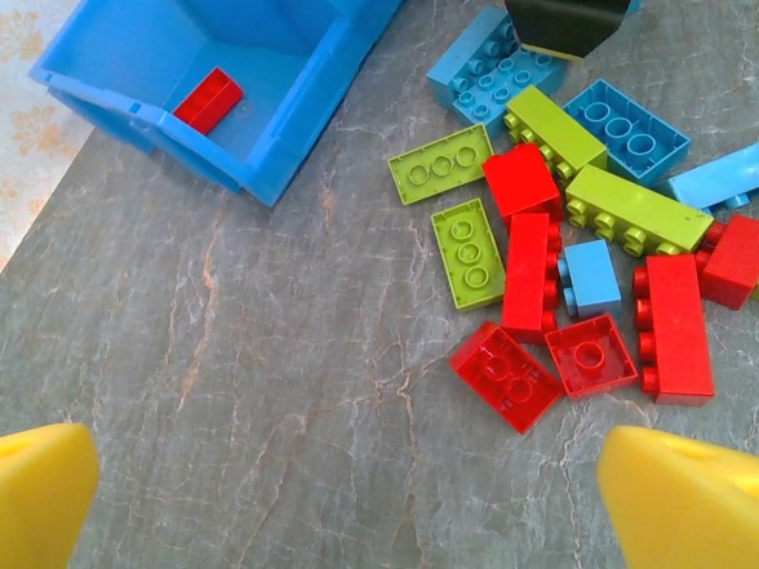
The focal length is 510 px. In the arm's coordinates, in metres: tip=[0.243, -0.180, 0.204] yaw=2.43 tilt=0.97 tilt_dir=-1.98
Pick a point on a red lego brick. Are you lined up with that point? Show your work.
Red lego brick: pixel (507, 378)
Going straight down, the gripper lands at: (510, 485)
Error right in the image ~ 0.009 m
Error up in the image ~ 0.048 m
Image right, in the arm's axes = (cos(yaw), sin(yaw)) = (cos(2.43), sin(2.43)) = (-0.757, 0.653)
Image up, in the arm's axes = (-sin(yaw), cos(yaw)) = (-0.653, -0.757)
Move = error right * image right + error up * image up = 0.009 * (-0.757, 0.653) + 0.048 * (-0.653, -0.757) = (-0.038, -0.030) m
Goal = tip + move = (0.243, -0.180) + (-0.038, -0.030) = (0.205, -0.210) m
Distance to move = sqrt((-0.038)**2 + (-0.030)**2) = 0.048 m
Lined up (within 0.02 m)? 0.048 >= 0.02, so no
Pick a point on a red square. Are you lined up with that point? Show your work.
Red square: pixel (594, 363)
Going straight down, the gripper lands at: (510, 485)
Error right in the image ~ 0.050 m
Error up in the image ~ 0.052 m
Image right, in the arm's axes = (cos(yaw), sin(yaw)) = (cos(2.43), sin(2.43)) = (-0.757, 0.653)
Image up, in the arm's axes = (-sin(yaw), cos(yaw)) = (-0.653, -0.757)
Move = error right * image right + error up * image up = 0.050 * (-0.757, 0.653) + 0.052 * (-0.653, -0.757) = (-0.072, -0.007) m
Goal = tip + move = (0.243, -0.180) + (-0.072, -0.007) = (0.171, -0.187) m
Distance to move = sqrt((-0.072)**2 + (-0.007)**2) = 0.072 m
Lined up (within 0.02 m)? 0.072 >= 0.02, so no
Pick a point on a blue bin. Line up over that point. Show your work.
Blue bin: pixel (287, 19)
Going straight down, the gripper lands at: (510, 485)
Error right in the image ~ -0.112 m
Error up in the image ~ 0.340 m
Image right, in the arm's axes = (cos(yaw), sin(yaw)) = (cos(2.43), sin(2.43)) = (-0.757, 0.653)
Image up, in the arm's axes = (-sin(yaw), cos(yaw)) = (-0.653, -0.757)
Move = error right * image right + error up * image up = -0.112 * (-0.757, 0.653) + 0.340 * (-0.653, -0.757) = (-0.137, -0.331) m
Goal = tip + move = (0.243, -0.180) + (-0.137, -0.331) = (0.106, -0.511) m
Distance to move = sqrt((-0.137)**2 + (-0.331)**2) = 0.358 m
Lined up before the move (within 0.02 m)? 0.358 >= 0.02, so no
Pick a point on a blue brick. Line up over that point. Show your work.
Blue brick: pixel (646, 146)
Going straight down, the gripper lands at: (510, 485)
Error right in the image ~ 0.099 m
Error up in the image ~ 0.162 m
Image right, in the arm's axes = (cos(yaw), sin(yaw)) = (cos(2.43), sin(2.43)) = (-0.757, 0.653)
Image up, in the arm's axes = (-sin(yaw), cos(yaw)) = (-0.653, -0.757)
Move = error right * image right + error up * image up = 0.099 * (-0.757, 0.653) + 0.162 * (-0.653, -0.757) = (-0.181, -0.058) m
Goal = tip + move = (0.243, -0.180) + (-0.181, -0.058) = (0.062, -0.238) m
Distance to move = sqrt((-0.181)**2 + (-0.058)**2) = 0.190 m
Lined up before the move (within 0.02 m)? 0.190 >= 0.02, so no
